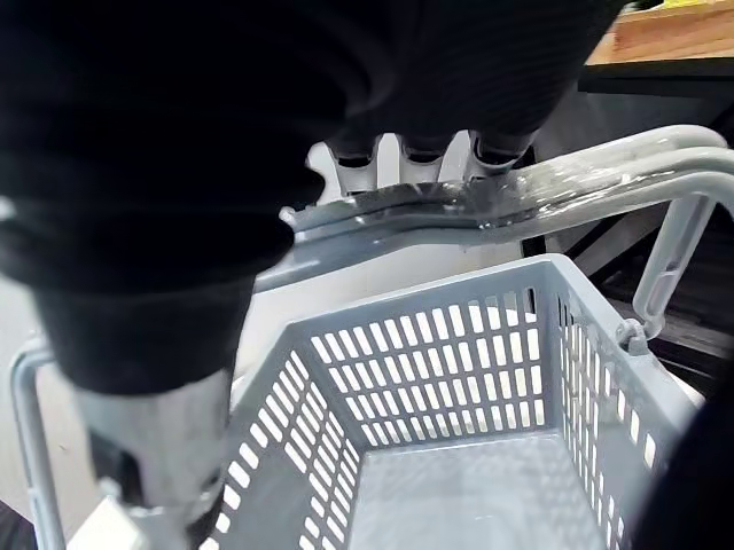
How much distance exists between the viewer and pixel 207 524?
104mm

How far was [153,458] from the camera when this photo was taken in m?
0.083

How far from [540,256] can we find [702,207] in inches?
5.86

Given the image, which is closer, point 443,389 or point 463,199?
point 463,199

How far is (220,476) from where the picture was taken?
4.01 inches

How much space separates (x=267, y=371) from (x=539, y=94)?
260mm

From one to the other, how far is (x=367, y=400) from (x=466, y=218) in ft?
0.973

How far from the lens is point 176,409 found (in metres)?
0.078

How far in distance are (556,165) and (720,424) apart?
0.509 feet

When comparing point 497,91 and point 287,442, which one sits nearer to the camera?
point 497,91

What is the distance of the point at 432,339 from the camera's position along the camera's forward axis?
31.8 centimetres

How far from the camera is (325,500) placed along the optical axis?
0.992 feet

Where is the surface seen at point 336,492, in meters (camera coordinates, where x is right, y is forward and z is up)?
(-0.020, 0.320, -0.188)

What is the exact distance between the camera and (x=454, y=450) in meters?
0.361

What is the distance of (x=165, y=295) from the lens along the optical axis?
0.061 m

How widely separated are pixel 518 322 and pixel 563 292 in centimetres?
6.1

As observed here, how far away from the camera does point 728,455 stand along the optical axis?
12.1 centimetres

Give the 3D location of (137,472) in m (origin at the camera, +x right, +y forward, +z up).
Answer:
(-0.053, 0.083, -0.044)

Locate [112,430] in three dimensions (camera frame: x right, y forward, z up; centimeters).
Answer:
(-5.5, 7.7, -3.2)

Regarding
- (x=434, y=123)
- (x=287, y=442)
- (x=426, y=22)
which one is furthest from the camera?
(x=287, y=442)

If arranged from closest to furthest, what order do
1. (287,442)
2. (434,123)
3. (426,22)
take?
1. (426,22)
2. (434,123)
3. (287,442)

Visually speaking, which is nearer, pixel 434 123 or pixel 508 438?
pixel 434 123

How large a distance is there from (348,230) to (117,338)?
0.060m
